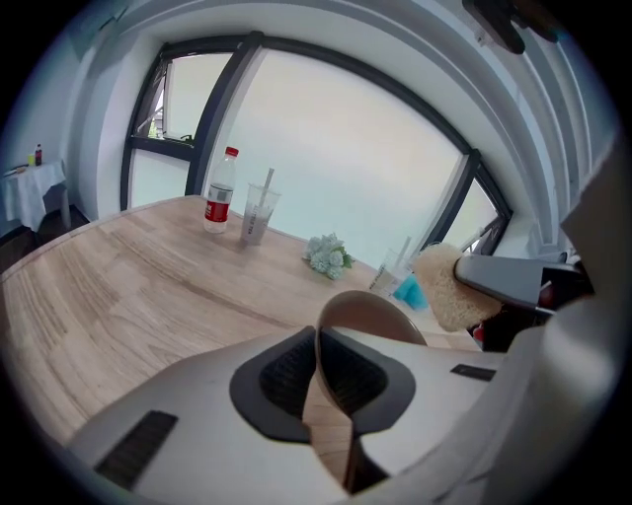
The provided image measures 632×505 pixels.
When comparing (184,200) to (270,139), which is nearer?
(184,200)

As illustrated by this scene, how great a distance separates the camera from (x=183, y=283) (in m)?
0.20

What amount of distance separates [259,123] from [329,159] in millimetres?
459

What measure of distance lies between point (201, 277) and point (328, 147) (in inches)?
33.79

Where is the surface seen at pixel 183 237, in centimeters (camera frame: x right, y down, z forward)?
(-30.9, -2.8, 28.4)

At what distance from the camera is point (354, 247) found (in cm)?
100.2

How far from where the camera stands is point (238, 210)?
0.88 meters

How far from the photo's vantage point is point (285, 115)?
0.66m

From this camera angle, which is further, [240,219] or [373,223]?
[373,223]

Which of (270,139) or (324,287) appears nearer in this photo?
(324,287)

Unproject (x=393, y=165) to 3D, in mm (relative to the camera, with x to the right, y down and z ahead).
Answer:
(488, -517, 781)

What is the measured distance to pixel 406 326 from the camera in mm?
132

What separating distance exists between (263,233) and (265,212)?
2.46 inches

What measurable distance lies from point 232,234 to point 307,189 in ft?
1.89

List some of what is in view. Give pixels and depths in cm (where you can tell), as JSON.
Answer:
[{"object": "sponge", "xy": [444, 286]}, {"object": "red-labelled bottle", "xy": [219, 202], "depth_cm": 32.2}, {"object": "clear cup", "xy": [257, 213]}]

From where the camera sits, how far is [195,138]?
0.59m

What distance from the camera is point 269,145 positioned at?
28.72 inches

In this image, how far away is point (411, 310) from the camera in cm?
44.3
